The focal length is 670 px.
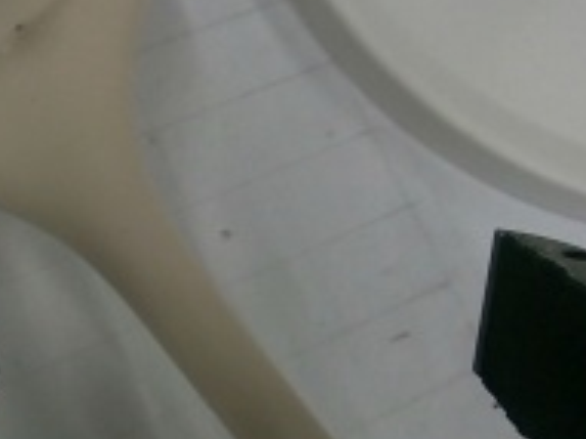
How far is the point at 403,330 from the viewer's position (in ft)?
0.510

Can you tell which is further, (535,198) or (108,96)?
(535,198)

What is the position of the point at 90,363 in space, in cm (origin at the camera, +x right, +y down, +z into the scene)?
(-4.2, 3.0, 13.5)

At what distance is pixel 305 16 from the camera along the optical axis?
0.167 metres

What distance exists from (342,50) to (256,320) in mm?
67

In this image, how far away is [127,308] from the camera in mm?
140

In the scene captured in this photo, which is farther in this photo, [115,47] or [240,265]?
[240,265]

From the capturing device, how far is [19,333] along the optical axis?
5.20 inches

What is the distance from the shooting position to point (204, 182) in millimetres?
151

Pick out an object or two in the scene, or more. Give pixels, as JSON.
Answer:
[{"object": "handle", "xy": [237, 354]}]

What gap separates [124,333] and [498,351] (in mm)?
73

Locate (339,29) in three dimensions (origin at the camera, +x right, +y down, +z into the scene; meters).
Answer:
(0.010, -0.044, 0.162)

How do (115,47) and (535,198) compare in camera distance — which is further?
(535,198)

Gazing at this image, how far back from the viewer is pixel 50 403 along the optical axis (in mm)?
130

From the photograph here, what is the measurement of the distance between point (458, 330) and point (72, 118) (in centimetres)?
10.0

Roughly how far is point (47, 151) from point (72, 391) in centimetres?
5.6

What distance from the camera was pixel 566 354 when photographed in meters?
0.092

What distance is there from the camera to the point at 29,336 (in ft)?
0.434
